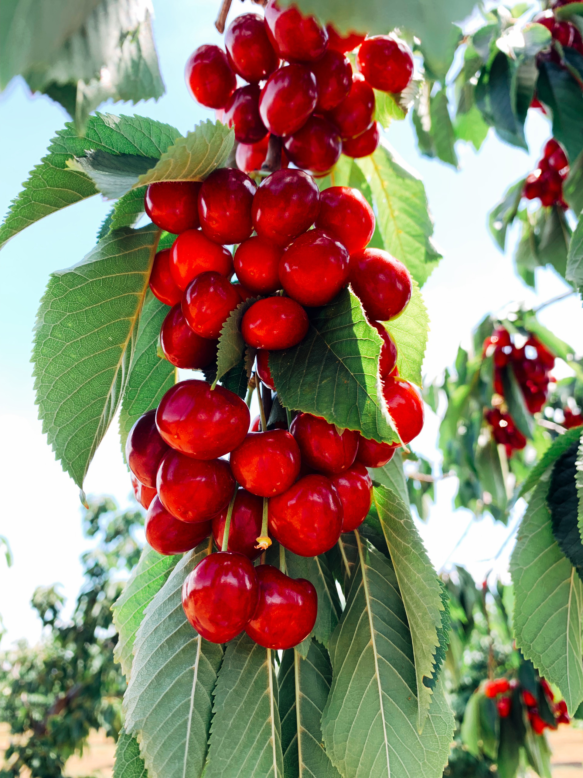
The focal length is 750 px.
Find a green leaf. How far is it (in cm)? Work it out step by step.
Position in the image: (89, 344)
Edge pixels: (63, 467), (121, 229)
Apparent size = √((121 − 63)² + (467 − 229)²) = 245 px
Actual size ≈ 8.3 cm
Depth = focal length × actual size / apparent size = 750 × 8.3 / 245 = 25.4 cm
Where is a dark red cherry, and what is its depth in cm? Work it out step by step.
Position in the image: (202, 419)
Edge pixels: (156, 411), (248, 428)
Apparent size = √((248 − 156)² + (428 − 411)²) = 94 px
Actual size ≈ 2.8 cm
Depth = focal length × actual size / apparent size = 750 × 2.8 / 94 = 22.3 cm
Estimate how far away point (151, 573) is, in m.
0.282
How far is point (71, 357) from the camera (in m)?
0.254
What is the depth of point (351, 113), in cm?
30.3
